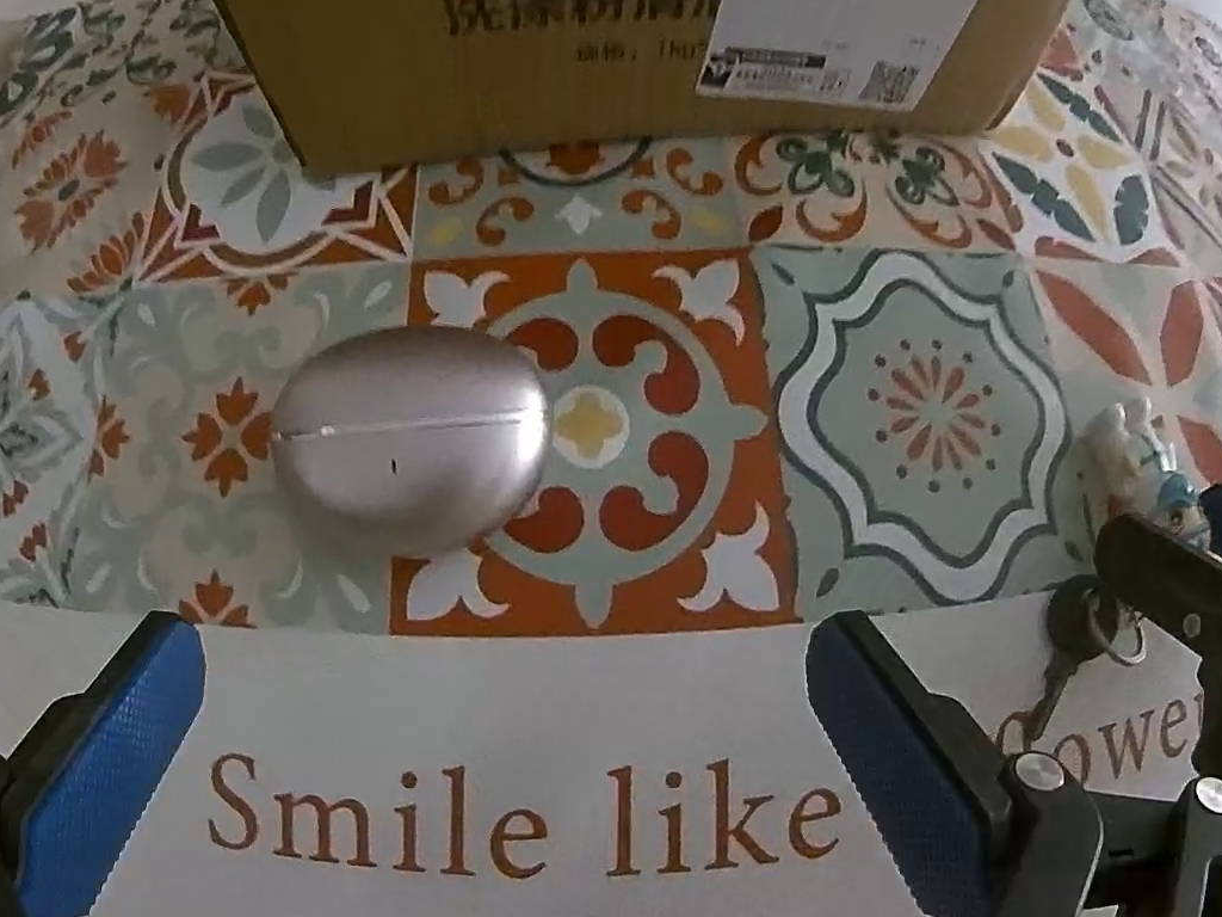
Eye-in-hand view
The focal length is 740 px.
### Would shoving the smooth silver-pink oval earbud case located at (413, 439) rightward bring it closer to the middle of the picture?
yes

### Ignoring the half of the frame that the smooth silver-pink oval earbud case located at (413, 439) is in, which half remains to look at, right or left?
right

